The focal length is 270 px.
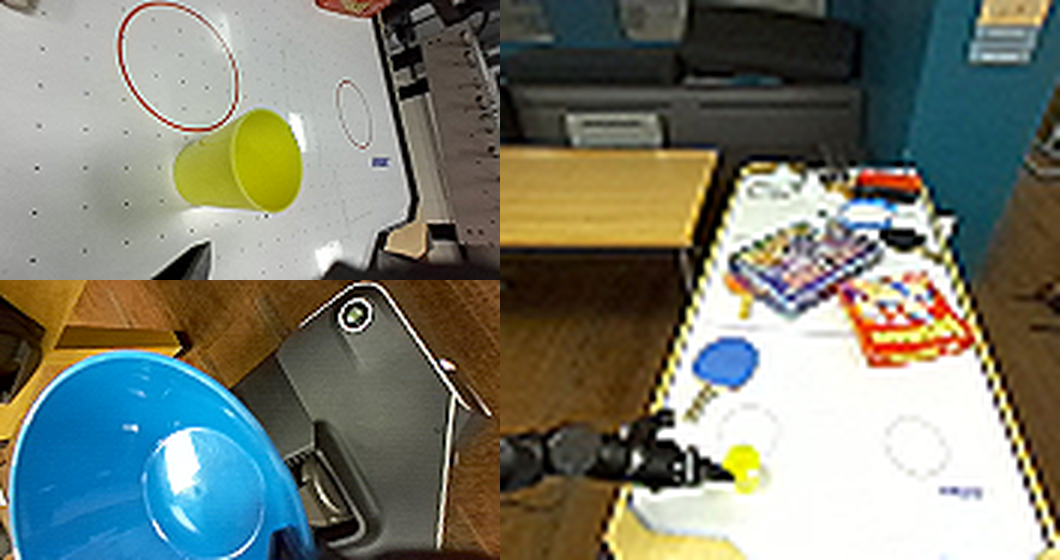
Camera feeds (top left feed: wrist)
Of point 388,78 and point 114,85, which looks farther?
point 388,78

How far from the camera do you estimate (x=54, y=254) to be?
157mm

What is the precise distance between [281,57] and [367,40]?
1.153ft

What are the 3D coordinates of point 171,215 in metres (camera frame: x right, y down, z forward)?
(-0.061, 0.059, 0.209)

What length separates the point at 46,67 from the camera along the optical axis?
0.172 metres

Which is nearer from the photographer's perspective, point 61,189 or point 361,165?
point 61,189

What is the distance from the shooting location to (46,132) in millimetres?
165

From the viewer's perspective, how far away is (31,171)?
15.7 centimetres

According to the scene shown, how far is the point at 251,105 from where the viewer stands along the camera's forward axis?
11.71 inches

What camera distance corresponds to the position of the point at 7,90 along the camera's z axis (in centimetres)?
15.7

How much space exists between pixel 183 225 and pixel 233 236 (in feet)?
0.174

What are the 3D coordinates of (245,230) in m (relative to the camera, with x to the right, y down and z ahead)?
(-0.004, 0.086, 0.256)

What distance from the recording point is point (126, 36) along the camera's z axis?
21.4 centimetres

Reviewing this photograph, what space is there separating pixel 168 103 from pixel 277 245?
180 mm

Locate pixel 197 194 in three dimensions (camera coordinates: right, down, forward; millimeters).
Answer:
(-38, 40, 198)

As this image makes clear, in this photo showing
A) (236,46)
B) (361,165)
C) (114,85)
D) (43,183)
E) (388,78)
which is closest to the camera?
(43,183)

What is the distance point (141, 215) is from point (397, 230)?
42.9 cm

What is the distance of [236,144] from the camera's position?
0.233 m

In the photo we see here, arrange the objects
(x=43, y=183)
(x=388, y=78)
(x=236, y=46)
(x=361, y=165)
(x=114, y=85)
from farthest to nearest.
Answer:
(x=388, y=78), (x=361, y=165), (x=236, y=46), (x=114, y=85), (x=43, y=183)

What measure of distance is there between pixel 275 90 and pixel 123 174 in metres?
0.204

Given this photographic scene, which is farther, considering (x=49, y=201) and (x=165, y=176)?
(x=165, y=176)

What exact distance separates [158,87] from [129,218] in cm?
10.5

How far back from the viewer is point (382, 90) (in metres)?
0.603
